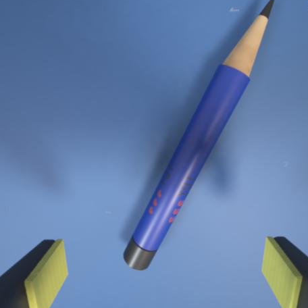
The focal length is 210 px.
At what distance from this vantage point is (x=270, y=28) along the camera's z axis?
0.312 ft

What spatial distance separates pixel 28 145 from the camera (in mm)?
117

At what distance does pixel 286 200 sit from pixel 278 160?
25mm

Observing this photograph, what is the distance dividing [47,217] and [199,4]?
13.7 centimetres

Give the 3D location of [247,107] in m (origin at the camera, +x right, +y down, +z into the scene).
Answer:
(0.048, -0.024, 0.104)

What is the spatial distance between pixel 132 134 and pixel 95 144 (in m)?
0.021

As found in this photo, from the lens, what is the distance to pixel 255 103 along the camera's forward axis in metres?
0.103

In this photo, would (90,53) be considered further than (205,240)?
No

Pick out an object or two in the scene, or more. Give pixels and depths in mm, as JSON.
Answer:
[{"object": "marker", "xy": [196, 145], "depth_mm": 95}]

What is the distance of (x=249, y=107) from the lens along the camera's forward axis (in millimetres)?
104

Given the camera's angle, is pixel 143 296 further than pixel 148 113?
Yes

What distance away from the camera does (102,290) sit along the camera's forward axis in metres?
0.137

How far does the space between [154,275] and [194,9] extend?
0.148 metres

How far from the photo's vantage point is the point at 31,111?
11.2cm

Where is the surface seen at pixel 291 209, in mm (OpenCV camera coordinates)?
(80, 32, 116)

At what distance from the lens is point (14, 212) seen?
0.417ft

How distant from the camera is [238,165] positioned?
112 mm
